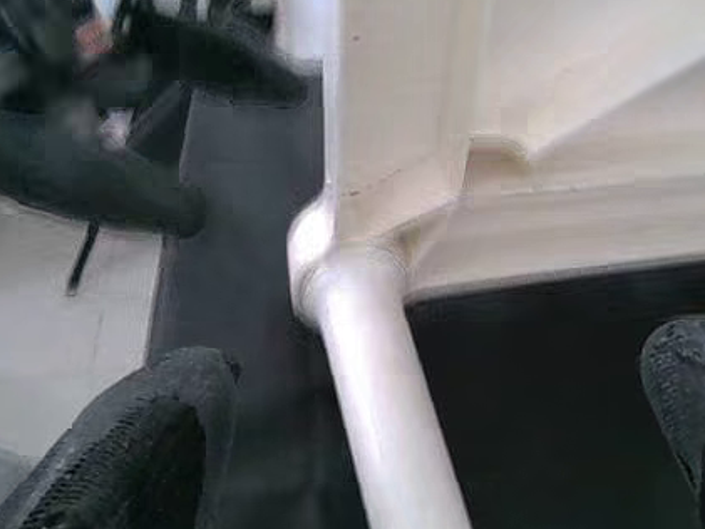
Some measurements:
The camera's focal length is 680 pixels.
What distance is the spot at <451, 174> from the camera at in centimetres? 27.8 centimeters.
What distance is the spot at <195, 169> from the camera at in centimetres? 42.2 centimeters.
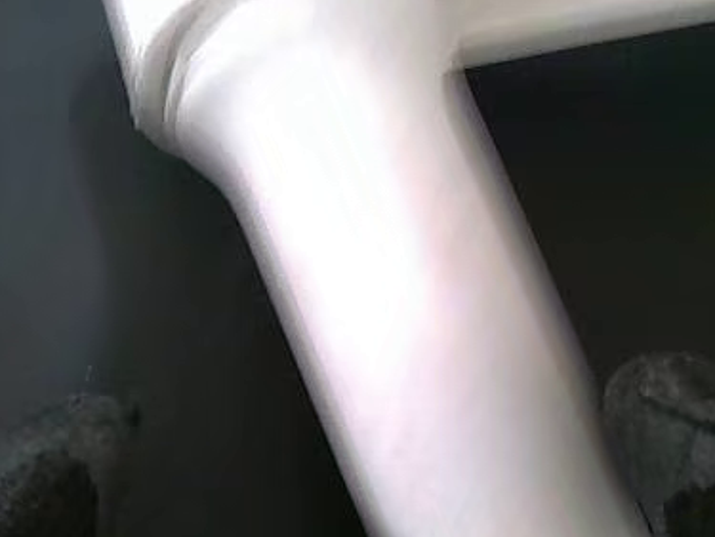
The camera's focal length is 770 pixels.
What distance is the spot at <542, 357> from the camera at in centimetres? 10.1 centimeters.
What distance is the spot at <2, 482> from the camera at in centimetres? 7.0 centimeters.
